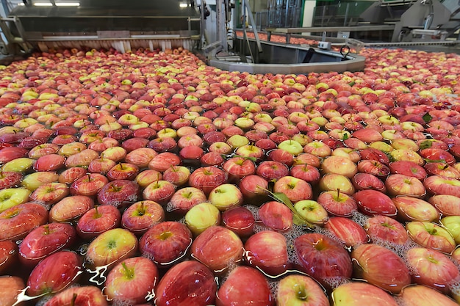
**Let me check the distance from the green leaf on apple at (291, 207) to the red apple at (322, 257).
Options: 196 millimetres | 48 millimetres | 97 millimetres | 394 millimetres**
97 millimetres

**Next: overall length of the green apple at (112, 247).
Options: 68 millimetres | 98 millimetres**
68 millimetres

**How far is the red apple at (322, 257) from where the picture was taken?
Options: 360 millimetres | 544 millimetres**
360 millimetres

**Which is the far one, the green apple at (112, 247) or the green leaf on apple at (291, 207)?
Options: the green leaf on apple | the green apple**
the green leaf on apple

